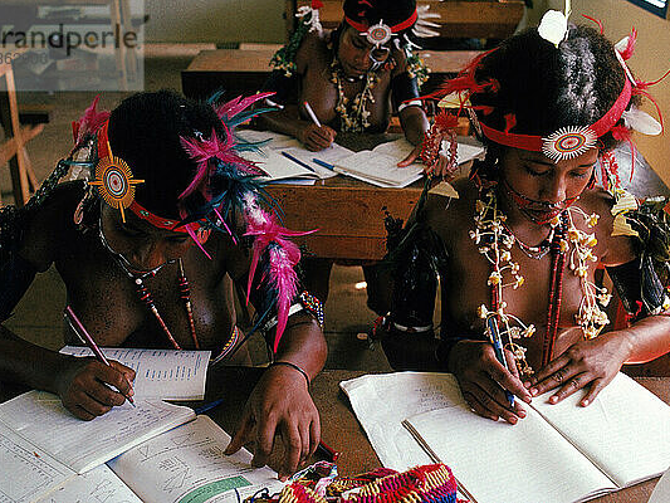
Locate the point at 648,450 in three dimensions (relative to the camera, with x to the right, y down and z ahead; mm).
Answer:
(476, 303, 1137)

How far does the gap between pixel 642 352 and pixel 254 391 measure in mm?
722

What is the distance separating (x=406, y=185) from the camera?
2337 millimetres

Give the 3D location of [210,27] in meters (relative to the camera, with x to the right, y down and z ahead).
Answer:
(-1.22, -2.20, 7.30)

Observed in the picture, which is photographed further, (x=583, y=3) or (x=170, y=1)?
(x=170, y=1)

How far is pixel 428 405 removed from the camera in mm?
1252

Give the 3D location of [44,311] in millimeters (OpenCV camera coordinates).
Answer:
(-1193, 245, 3060)

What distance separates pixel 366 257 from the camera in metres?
2.53

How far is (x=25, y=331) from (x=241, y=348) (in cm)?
160

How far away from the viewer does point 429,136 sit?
5.16 ft

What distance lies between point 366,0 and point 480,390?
1697 millimetres

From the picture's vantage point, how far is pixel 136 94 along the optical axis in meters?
1.22

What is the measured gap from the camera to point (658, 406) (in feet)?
4.07

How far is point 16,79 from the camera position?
625 centimetres

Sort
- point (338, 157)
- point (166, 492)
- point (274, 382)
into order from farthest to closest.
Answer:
point (338, 157), point (274, 382), point (166, 492)

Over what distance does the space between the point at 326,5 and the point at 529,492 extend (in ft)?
15.5

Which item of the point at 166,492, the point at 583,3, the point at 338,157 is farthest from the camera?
the point at 583,3

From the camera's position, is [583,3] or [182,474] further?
[583,3]

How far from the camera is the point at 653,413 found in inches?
48.2

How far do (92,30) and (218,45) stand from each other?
1.18m

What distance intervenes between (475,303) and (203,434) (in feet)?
2.02

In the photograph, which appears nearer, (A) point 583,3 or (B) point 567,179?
(B) point 567,179

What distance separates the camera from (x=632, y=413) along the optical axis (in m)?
1.23
